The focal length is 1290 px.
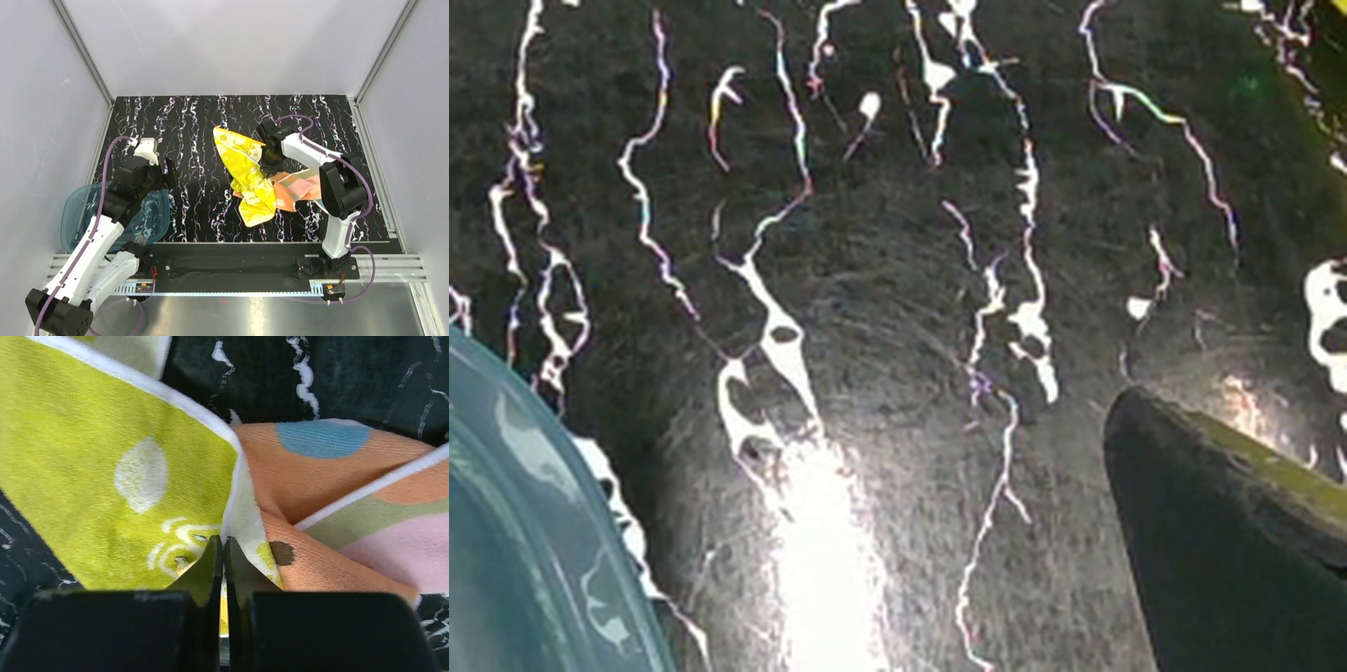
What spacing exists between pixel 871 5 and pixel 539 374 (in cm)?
13.2

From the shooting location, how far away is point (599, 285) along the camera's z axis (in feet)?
1.040

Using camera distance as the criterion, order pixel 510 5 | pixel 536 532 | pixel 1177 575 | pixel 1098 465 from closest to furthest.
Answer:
pixel 1177 575
pixel 536 532
pixel 510 5
pixel 1098 465

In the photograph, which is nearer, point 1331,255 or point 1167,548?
point 1167,548

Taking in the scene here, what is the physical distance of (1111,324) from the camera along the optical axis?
0.353 m

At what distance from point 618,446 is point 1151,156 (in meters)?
0.165

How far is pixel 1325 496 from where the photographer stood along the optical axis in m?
0.112

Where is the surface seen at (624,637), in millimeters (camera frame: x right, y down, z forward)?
(-53, 58, 247)

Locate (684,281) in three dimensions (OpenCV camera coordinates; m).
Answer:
(-0.055, -0.014, 0.323)

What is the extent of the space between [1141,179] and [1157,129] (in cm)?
1.5

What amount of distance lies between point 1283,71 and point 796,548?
193 millimetres

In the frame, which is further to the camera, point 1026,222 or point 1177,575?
point 1026,222

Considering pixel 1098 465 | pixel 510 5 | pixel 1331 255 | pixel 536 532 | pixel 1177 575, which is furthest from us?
pixel 1331 255

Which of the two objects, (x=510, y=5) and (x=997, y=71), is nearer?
(x=510, y=5)

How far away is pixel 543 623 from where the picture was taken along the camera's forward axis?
276mm

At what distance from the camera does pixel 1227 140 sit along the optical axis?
36.7 cm

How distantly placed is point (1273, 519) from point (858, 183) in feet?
0.786

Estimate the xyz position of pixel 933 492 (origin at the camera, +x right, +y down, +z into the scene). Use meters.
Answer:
(0.008, 0.040, 0.335)

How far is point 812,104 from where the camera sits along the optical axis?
337mm

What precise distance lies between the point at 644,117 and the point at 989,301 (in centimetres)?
10.3

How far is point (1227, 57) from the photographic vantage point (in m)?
0.370

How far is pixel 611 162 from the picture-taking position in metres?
0.321

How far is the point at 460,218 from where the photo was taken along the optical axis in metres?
0.309
